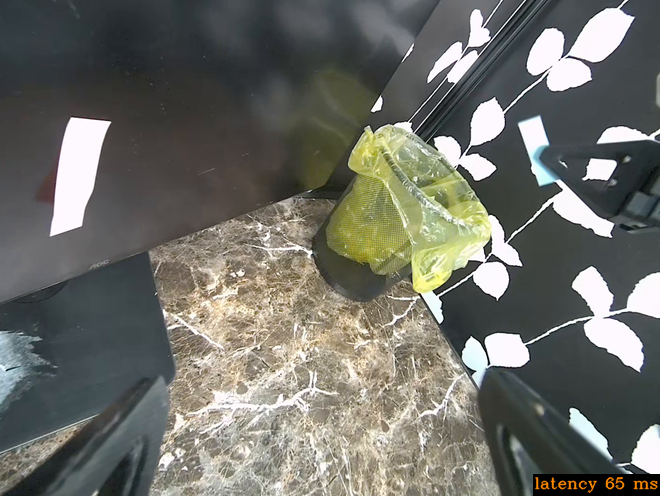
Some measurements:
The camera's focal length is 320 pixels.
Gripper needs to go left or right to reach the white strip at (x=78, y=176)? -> Left.
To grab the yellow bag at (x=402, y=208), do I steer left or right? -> Right.
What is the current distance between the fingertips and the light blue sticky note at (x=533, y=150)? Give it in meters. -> 0.334 m.
